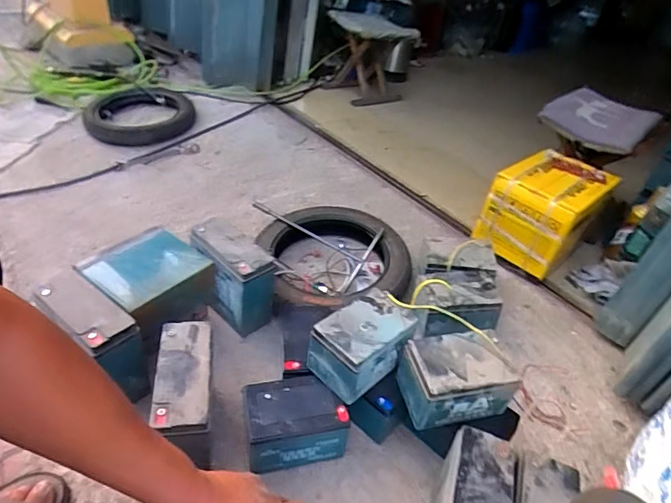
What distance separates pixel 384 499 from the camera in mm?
725

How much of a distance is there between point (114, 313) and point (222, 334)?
0.805 feet

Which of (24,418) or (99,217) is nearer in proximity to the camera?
(24,418)

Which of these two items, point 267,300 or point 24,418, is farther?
point 267,300

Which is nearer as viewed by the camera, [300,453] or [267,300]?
[300,453]

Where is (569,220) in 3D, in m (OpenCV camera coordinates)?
(0.508, -0.067, 1.026)

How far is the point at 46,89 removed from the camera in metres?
1.636

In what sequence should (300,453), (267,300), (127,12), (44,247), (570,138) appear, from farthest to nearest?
1. (127,12)
2. (570,138)
3. (44,247)
4. (267,300)
5. (300,453)

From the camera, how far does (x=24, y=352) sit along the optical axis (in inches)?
13.55

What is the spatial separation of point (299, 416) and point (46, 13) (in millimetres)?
1979

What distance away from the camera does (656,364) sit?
0.808m

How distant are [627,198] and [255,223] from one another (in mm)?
1192

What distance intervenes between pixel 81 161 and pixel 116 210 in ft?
0.825

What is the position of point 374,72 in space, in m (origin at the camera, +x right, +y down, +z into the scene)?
(0.170, -0.771, 2.037)

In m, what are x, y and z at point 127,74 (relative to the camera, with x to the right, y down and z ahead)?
(-0.749, -0.636, 1.700)

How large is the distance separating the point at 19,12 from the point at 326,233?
1.797 m

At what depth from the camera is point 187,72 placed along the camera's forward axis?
6.167 feet

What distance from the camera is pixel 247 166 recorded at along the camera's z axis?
1396 millimetres

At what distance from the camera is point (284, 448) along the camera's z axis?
2.290 feet

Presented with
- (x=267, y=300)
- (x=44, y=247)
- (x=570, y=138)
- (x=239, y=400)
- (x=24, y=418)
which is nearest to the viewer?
(x=24, y=418)

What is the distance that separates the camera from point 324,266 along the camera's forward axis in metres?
1.098

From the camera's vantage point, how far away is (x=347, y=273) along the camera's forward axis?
3.517 feet

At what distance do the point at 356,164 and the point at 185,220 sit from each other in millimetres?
535
